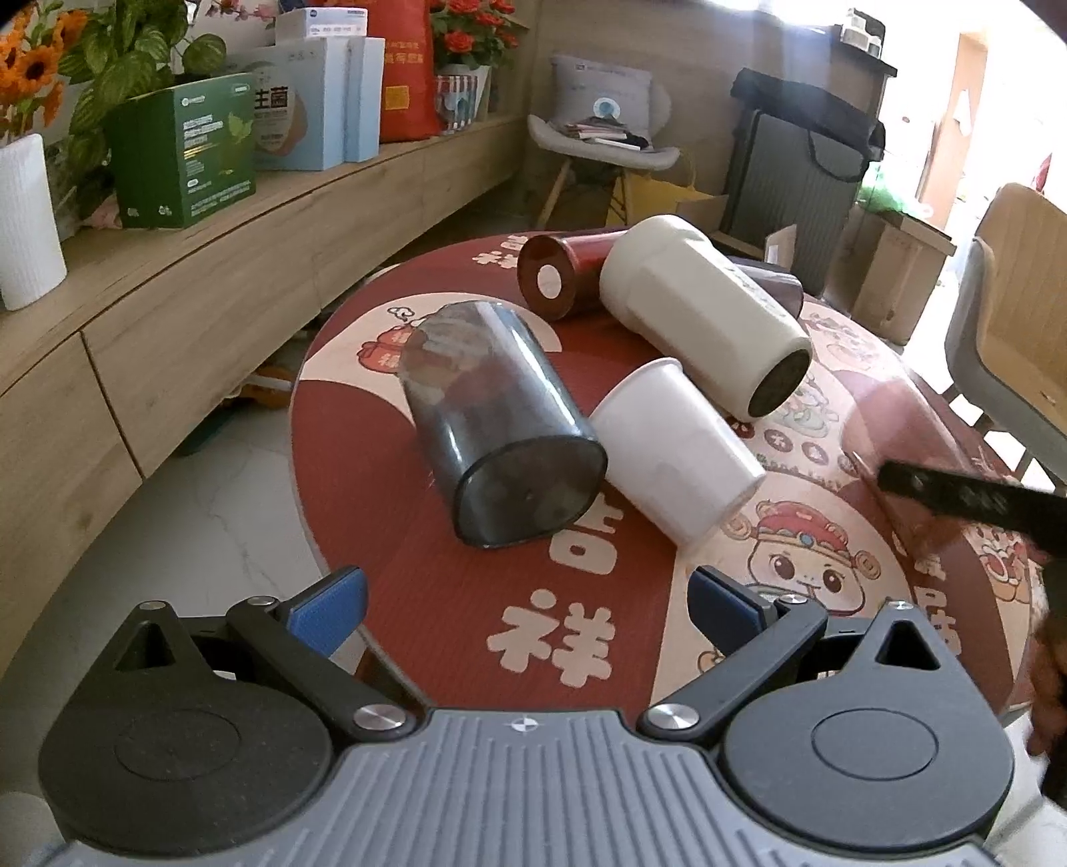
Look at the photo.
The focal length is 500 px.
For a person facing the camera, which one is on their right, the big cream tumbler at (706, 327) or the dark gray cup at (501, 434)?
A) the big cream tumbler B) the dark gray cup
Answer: B)
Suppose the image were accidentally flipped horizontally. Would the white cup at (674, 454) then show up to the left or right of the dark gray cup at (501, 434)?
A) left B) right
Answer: A)
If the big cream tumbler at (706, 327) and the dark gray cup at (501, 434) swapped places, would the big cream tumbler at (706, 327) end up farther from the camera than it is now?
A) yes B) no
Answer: B)
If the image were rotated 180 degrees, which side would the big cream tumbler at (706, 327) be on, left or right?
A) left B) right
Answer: A)
